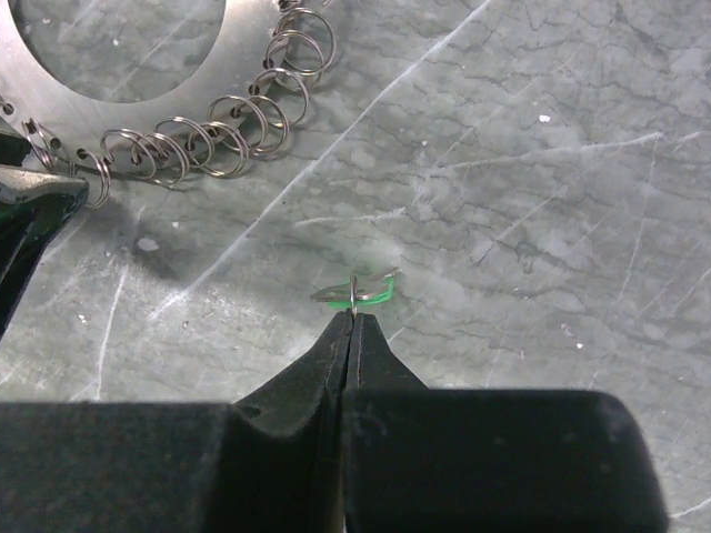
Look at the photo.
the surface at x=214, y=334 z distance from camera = 21.3 cm
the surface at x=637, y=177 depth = 18.8 cm
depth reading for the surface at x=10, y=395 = 22.6 cm
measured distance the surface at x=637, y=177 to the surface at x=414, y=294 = 10.2 cm
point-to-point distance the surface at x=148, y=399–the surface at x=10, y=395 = 6.5 cm
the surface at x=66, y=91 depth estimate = 20.0 cm
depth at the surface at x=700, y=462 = 20.7 cm
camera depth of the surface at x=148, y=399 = 22.1 cm
